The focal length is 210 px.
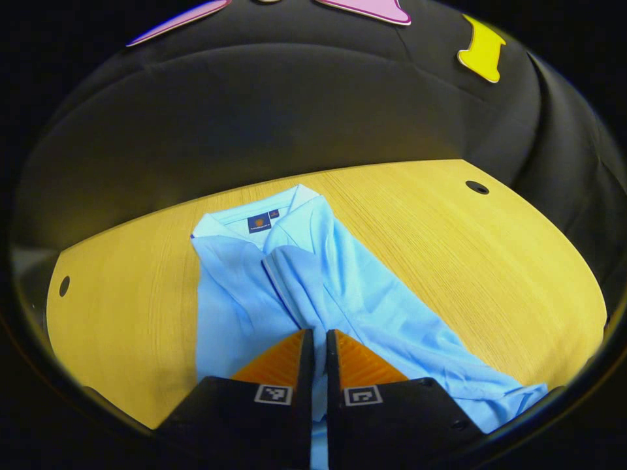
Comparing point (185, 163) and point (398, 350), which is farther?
point (185, 163)

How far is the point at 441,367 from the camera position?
0.335 feet

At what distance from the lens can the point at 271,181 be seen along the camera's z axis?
31.5cm

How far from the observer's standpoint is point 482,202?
0.866ft

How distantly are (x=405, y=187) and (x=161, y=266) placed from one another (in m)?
0.360

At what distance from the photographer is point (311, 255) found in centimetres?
18.3

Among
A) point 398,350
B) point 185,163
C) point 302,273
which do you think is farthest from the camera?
point 185,163

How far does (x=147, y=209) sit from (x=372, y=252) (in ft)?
1.147

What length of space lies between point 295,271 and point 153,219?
0.281 m

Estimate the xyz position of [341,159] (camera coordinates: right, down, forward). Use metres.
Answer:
(0.043, -0.137, 0.312)

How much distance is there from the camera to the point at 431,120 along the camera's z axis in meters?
0.266

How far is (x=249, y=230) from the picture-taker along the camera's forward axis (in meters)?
0.242

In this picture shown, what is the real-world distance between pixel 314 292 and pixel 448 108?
401 mm

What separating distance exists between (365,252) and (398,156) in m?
0.248

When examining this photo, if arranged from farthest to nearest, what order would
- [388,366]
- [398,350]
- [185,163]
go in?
[185,163], [398,350], [388,366]

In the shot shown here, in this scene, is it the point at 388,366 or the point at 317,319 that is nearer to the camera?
the point at 388,366

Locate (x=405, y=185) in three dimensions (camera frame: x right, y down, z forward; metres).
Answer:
(0.139, -0.086, 0.289)

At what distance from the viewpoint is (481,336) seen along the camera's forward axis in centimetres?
12.3

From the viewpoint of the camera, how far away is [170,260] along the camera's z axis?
21.5cm

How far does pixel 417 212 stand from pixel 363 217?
73 mm

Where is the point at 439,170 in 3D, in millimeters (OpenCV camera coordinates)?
(240, -143, 332)

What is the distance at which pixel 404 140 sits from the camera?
298 mm
